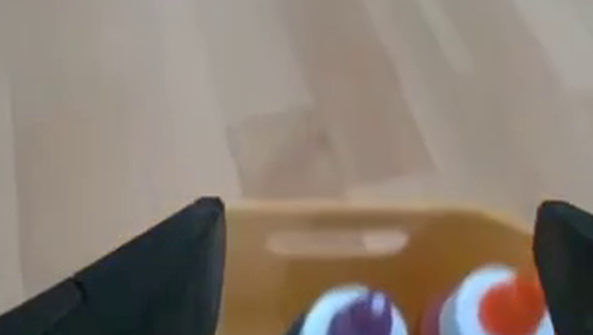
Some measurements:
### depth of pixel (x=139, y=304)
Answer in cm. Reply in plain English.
From the viewpoint of this photo, pixel (x=139, y=304) is 7.1 cm away.

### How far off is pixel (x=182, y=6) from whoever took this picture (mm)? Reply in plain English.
Pixel (x=182, y=6) sits 344 mm from the camera.

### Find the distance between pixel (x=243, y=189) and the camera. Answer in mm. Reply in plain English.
The camera sees pixel (x=243, y=189) at a depth of 290 mm.

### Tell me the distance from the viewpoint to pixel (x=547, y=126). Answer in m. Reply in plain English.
The camera sees pixel (x=547, y=126) at a depth of 0.330 m.

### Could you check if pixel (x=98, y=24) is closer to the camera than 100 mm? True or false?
false

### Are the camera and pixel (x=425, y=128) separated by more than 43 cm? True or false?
false

